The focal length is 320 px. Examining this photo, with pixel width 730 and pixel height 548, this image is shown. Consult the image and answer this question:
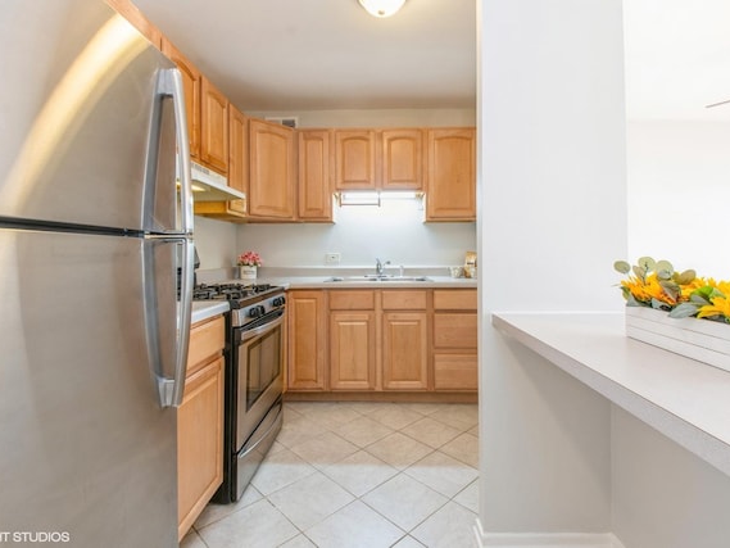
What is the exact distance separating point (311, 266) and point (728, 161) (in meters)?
4.38

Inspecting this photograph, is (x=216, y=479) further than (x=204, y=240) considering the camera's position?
No

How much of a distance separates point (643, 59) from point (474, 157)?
1.26 metres

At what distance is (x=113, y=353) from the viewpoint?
79cm

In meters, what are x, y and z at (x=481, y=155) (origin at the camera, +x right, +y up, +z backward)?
(0.44, 0.45, -1.19)

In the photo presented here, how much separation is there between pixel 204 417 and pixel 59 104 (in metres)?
1.14

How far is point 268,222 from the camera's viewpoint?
3.06 metres

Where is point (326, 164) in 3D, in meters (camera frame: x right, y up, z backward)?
(-0.33, 0.95, -2.80)

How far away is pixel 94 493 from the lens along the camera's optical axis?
754 mm

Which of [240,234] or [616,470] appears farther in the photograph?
[240,234]

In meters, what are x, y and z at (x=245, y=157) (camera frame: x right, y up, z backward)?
(-0.97, 0.95, -2.63)

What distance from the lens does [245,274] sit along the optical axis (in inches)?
115

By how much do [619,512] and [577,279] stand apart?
2.74 feet

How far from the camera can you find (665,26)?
184cm

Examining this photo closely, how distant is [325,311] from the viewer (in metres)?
2.53

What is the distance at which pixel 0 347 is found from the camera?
579 millimetres

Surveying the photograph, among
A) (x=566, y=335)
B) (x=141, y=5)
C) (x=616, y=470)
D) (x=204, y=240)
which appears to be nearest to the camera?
(x=566, y=335)

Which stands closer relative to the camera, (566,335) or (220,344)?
(566,335)

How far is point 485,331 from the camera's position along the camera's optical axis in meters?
1.17

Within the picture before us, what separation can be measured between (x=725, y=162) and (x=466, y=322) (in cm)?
336

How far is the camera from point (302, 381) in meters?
2.52

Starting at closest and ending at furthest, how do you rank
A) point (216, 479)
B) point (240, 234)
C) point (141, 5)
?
point (216, 479) → point (141, 5) → point (240, 234)

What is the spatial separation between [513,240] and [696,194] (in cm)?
353
